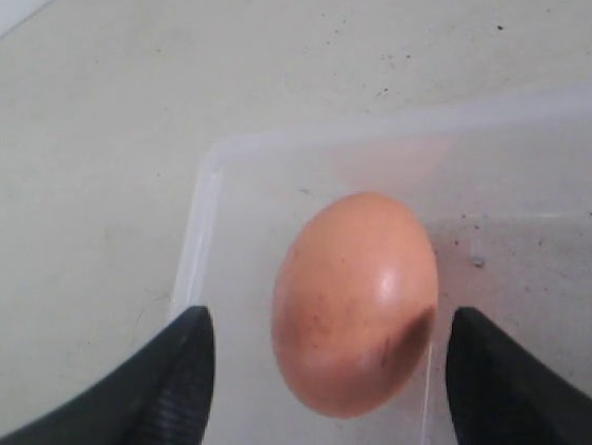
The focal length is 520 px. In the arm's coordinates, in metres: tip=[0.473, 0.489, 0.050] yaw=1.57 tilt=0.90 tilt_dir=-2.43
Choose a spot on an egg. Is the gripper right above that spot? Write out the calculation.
Egg: at (353, 304)
Where the gripper would land: (333, 344)
Error right in the image ≈ 0.006 m
Error up in the image ≈ 0.009 m
Image right, in the arm's axes = (cos(yaw), sin(yaw)) = (cos(1.57), sin(1.57)) = (0.001, 1.000)
Image up, in the arm's axes = (-sin(yaw), cos(yaw)) = (-1.000, 0.001)
Move = error right * image right + error up * image up = 0.006 * (0.001, 1.000) + 0.009 * (-1.000, 0.001) = (-0.009, 0.006) m
Goal = tip + move = (0.473, 0.489) + (-0.009, 0.006) = (0.464, 0.495) m
Length of the move = sqrt((-0.009)^2 + 0.006^2) = 0.011 m
Lined up (within 0.02 m)? 0.011 < 0.02, so yes
